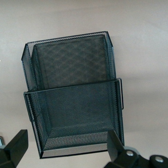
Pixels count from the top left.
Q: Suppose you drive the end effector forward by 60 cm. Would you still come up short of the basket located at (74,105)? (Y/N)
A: N
